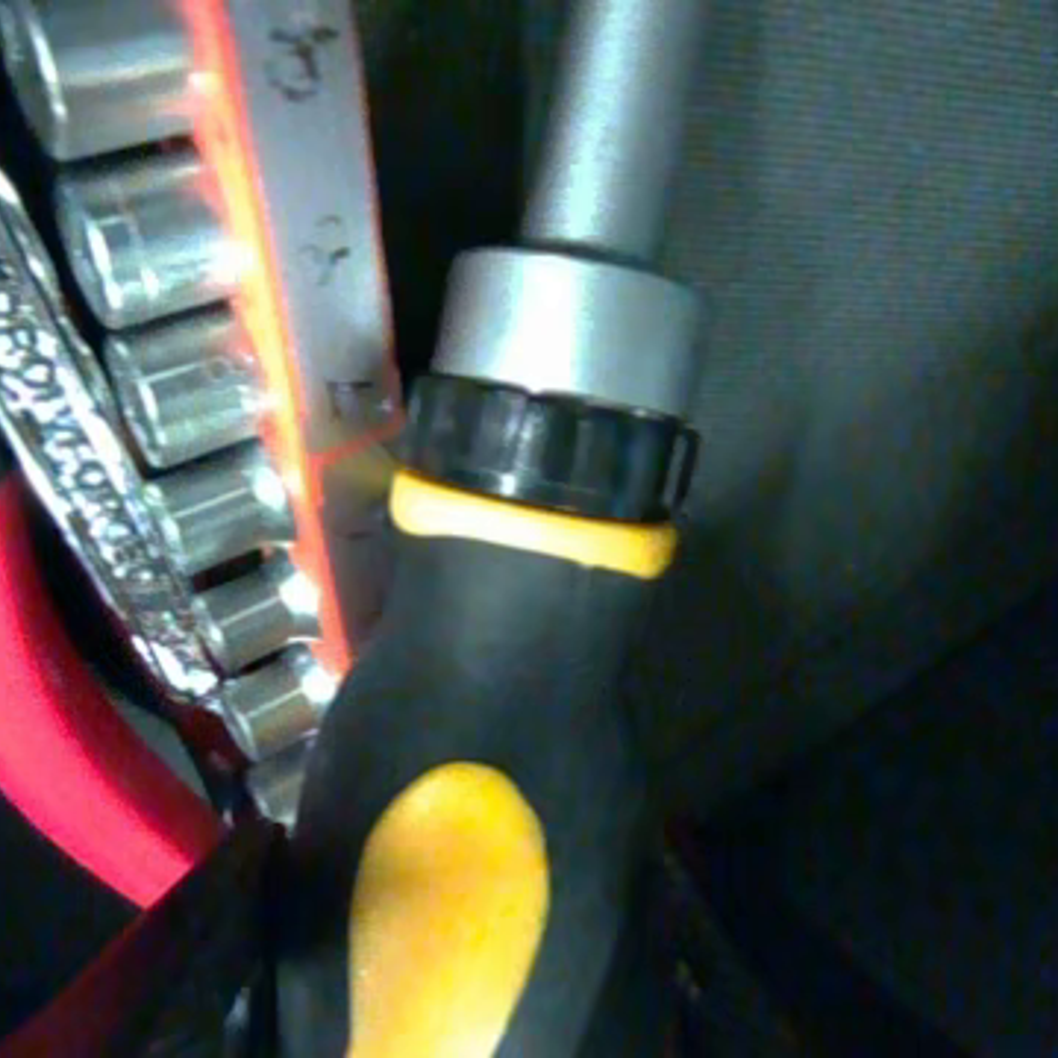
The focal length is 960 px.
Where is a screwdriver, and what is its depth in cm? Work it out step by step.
Pixel: (465, 847)
Opposite edges: (392, 501), (659, 573)
Size in the image = √((659 − 392)² + (573 − 501)²) = 277 px
Real size ≈ 2.3 cm
Distance = focal length × real size ÷ size in the image = 960 × 2.3 ÷ 277 = 8.0 cm
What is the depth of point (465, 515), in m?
0.076
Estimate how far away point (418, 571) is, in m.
0.078
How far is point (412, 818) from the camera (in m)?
0.075
